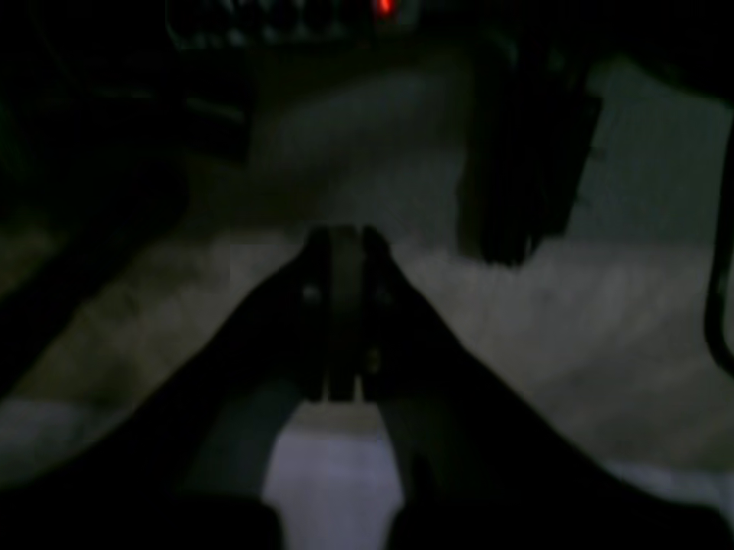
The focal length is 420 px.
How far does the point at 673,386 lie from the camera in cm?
90.9

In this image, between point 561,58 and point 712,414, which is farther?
point 712,414

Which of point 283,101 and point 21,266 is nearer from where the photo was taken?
point 283,101

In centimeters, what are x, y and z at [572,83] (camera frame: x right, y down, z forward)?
(26.3, -24.7, 55.7)

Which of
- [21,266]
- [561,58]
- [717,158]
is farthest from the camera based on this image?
[21,266]

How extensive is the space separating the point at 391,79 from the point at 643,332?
676mm

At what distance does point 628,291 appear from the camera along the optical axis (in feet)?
2.584

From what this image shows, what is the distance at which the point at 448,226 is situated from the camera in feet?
2.414

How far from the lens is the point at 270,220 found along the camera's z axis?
754 mm

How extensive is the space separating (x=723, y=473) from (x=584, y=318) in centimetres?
63.8

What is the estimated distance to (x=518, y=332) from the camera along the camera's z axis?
861 mm

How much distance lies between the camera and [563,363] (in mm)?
895

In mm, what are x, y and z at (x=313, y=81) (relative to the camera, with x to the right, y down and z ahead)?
(-80, -287, 614)

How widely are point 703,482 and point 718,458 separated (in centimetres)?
10.4

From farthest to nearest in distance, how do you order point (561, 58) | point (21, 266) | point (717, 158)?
point (21, 266) → point (717, 158) → point (561, 58)

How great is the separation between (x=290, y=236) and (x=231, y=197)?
0.414 feet

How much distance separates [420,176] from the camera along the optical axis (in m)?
0.688

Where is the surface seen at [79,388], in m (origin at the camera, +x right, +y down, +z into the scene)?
(-0.802, 0.316, 1.091)

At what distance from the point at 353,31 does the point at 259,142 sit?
26.1cm

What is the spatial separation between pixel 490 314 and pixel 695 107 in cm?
44.2

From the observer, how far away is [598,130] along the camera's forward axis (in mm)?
634

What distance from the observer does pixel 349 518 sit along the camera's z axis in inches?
36.19
